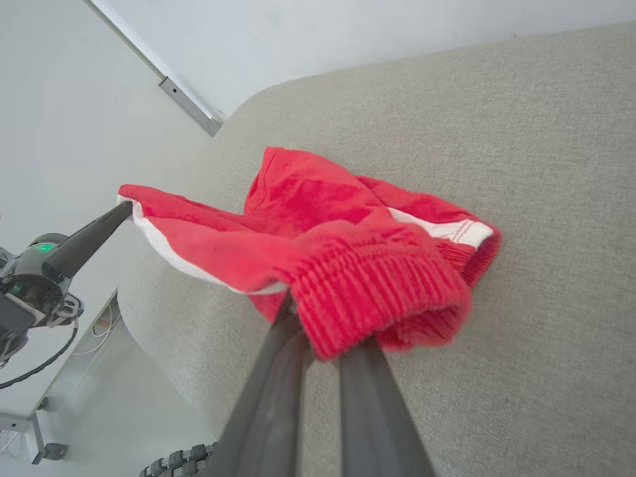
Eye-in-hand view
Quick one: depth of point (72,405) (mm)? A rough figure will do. 1030
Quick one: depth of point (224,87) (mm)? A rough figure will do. 975
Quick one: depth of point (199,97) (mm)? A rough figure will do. 1111
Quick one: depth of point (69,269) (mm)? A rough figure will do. 268
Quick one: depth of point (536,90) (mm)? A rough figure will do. 244
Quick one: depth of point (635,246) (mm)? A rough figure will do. 155
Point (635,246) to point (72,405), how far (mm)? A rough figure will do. 1387
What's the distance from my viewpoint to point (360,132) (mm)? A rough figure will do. 330
